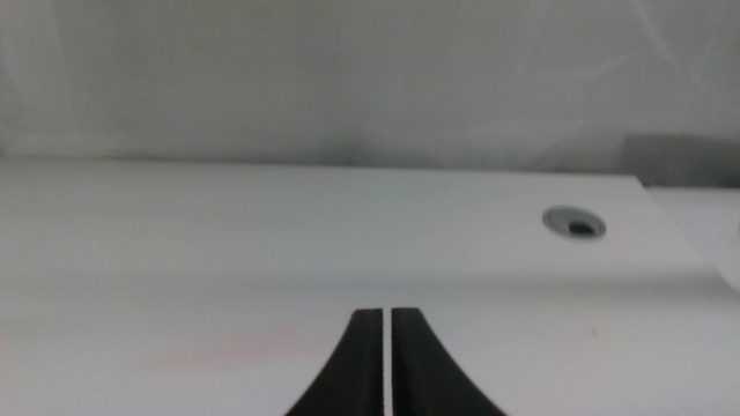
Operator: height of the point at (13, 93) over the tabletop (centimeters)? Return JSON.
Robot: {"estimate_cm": 6.3}
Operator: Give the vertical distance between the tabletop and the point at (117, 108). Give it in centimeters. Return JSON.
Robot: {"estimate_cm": 5.0}
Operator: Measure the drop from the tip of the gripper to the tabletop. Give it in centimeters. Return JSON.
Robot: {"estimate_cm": 17.0}
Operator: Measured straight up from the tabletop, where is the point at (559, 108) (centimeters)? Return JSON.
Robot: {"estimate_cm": 5.9}
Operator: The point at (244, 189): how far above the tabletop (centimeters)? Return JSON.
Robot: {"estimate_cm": 0.0}
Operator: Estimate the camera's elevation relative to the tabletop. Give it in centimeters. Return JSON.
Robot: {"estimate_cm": 25.8}
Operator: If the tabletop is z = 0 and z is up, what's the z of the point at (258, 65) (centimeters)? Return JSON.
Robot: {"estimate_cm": 10.3}
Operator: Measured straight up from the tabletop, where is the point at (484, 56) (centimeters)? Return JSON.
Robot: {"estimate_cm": 11.7}
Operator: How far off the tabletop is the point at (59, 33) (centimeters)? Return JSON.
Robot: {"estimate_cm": 12.7}
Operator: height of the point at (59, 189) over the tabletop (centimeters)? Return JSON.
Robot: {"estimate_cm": 0.0}
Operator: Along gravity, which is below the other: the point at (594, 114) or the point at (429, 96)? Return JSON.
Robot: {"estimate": "point at (594, 114)"}
